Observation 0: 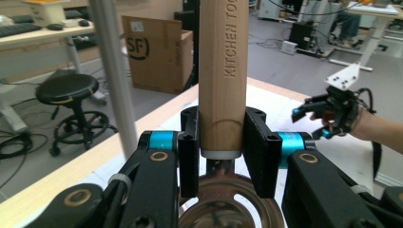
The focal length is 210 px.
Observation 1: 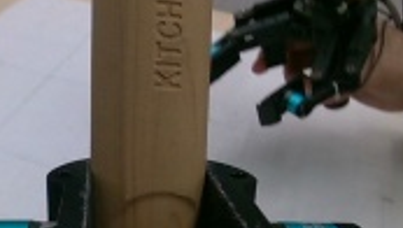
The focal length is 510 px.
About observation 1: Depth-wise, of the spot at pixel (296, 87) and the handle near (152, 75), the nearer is the handle near (152, 75).
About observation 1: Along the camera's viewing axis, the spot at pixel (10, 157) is 0.431 meters out.
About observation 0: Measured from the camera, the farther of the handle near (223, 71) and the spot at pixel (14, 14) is the spot at pixel (14, 14).
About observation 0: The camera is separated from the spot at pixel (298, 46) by 3.098 meters.
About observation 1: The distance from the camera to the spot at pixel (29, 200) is 0.392 meters.
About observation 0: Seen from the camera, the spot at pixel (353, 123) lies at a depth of 0.437 meters.
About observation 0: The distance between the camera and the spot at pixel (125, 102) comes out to 0.198 meters.
